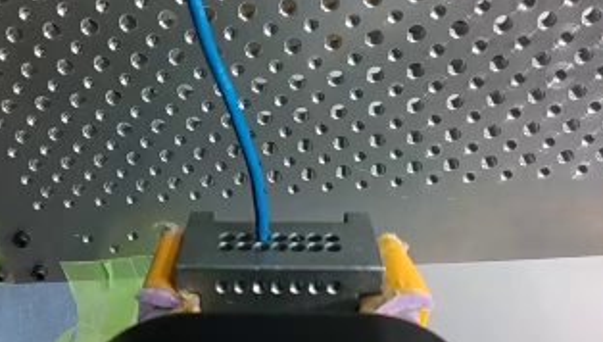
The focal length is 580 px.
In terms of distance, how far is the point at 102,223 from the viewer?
14.22 inches

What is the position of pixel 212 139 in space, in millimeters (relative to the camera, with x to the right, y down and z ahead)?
(-50, -18, 324)

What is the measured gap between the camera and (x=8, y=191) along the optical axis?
348 millimetres

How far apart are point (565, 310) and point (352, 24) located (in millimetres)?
303

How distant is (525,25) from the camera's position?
28.0 cm

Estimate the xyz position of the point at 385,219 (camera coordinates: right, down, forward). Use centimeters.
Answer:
(5.1, 3.0, 35.4)

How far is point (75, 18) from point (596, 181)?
29.2cm

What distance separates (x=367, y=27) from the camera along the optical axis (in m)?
0.281

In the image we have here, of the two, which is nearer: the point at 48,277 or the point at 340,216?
the point at 340,216

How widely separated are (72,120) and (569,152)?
0.275 m

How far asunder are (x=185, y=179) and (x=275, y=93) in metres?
0.080

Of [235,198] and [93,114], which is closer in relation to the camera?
[93,114]

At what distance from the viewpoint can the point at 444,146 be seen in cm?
32.1

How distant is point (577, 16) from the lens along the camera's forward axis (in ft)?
0.907

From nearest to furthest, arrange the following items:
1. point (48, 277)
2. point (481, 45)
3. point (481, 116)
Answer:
1. point (481, 45)
2. point (481, 116)
3. point (48, 277)

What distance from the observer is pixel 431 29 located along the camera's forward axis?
0.923 feet

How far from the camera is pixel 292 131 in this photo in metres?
0.317

